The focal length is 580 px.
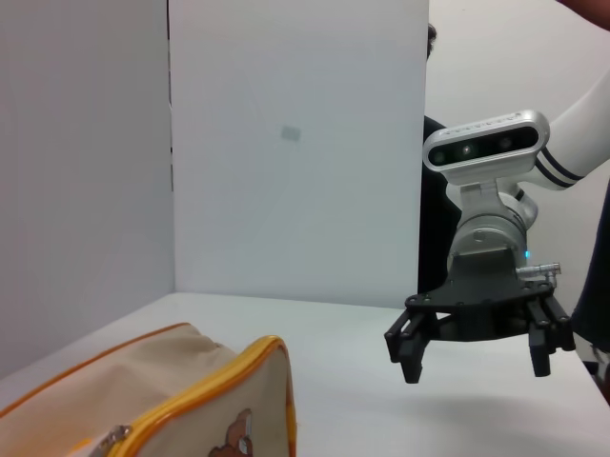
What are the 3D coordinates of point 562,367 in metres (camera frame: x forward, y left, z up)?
(0.679, -0.306, -0.159)

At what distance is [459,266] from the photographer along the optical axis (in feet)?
1.563

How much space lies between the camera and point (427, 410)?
568 millimetres

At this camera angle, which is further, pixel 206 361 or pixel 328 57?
pixel 328 57

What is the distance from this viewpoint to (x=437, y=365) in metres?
0.683

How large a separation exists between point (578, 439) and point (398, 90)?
548mm

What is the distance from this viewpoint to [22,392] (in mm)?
599

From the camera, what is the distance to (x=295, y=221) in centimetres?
95.1

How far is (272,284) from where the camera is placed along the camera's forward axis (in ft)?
3.197

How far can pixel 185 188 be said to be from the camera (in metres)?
0.988

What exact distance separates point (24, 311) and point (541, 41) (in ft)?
5.760

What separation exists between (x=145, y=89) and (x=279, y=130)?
8.48 inches

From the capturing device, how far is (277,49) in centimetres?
91.5

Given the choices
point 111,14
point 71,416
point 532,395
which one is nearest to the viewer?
point 71,416

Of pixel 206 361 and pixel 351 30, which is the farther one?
pixel 351 30

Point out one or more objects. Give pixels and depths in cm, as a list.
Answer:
- bag (192, 390): 29.1 cm

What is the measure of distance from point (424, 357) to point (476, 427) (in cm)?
17.3

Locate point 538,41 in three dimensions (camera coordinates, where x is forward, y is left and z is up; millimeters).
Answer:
(1861, -762, 604)
